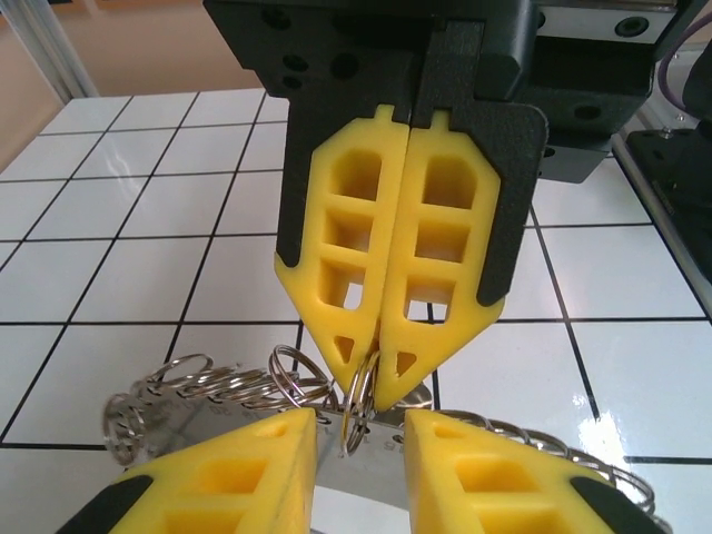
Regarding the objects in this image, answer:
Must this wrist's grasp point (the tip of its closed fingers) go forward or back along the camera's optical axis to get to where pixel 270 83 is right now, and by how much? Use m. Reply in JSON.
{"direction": "forward", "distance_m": 0.028}

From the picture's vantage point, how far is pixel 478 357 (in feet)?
1.026

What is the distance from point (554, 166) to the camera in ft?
0.435

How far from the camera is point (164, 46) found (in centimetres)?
63.5

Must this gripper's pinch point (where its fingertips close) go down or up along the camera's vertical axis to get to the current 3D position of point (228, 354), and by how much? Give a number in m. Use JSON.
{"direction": "down", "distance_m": 0.030}

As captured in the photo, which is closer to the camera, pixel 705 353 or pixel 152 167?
pixel 705 353

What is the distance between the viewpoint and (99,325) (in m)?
0.362

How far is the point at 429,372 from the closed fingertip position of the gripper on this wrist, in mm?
20

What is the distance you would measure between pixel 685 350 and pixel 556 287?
9.3 centimetres

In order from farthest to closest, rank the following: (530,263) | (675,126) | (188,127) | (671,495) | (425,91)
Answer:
(188,127) > (675,126) > (530,263) > (671,495) > (425,91)

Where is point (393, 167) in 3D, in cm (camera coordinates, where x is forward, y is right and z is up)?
(9.2, 0.8, 2.1)

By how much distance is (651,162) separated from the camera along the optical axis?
0.423m

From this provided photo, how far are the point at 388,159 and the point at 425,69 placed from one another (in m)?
0.019

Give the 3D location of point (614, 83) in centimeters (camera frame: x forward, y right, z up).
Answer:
(10.4, 6.2, 4.4)

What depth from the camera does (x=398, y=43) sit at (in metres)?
0.095

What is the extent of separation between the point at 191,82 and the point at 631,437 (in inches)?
27.59

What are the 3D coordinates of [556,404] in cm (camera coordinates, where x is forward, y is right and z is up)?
(28.5, 13.2, -8.8)

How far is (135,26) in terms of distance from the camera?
618 mm

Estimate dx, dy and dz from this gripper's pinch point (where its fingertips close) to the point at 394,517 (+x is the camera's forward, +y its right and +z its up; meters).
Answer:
(0.157, 0.022, -0.109)

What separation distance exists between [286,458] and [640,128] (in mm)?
550

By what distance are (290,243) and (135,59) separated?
0.706 m

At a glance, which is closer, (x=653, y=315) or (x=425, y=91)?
(x=425, y=91)

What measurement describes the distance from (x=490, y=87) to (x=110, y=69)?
0.754 m

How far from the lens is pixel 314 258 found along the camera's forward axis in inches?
3.88

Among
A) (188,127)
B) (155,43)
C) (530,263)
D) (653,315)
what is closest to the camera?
(653,315)

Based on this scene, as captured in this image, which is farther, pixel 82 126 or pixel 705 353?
pixel 82 126

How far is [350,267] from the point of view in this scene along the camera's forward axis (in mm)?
100
